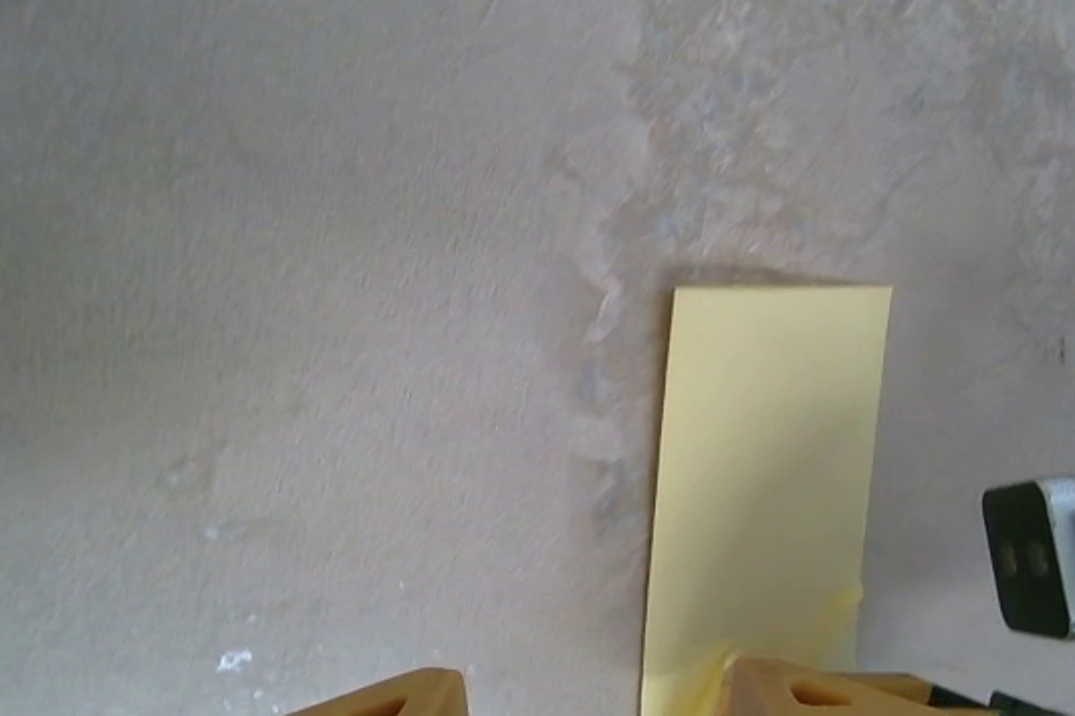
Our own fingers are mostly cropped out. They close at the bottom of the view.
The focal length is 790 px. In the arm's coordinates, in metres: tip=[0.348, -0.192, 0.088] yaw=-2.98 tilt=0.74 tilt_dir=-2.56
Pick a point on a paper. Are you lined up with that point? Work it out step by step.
Paper: at (775, 372)
Where the gripper would land if it went straight down: (351, 539)
Offset right in the picture ≈ 0.120 m
Offset up in the picture ≈ 0.022 m
Picture right, in the arm's axes = (cos(yaw), sin(yaw)) = (cos(-2.98), sin(-2.98)) = (-0.987, -0.161)
Picture up, in the arm's axes = (-sin(yaw), cos(yaw)) = (0.161, -0.987)
Move = offset right × picture right + offset up × picture up = 0.120 × (-0.987, -0.161) + 0.022 × (0.161, -0.987) = (-0.115, -0.041) m
New position = tip + move = (0.348, -0.192) + (-0.115, -0.041) = (0.233, -0.233) m
Distance to move = √((-0.115)² + (-0.041)²) = 0.122 m
Lined up (within 0.02 m)? 0.122 ≥ 0.02, so no
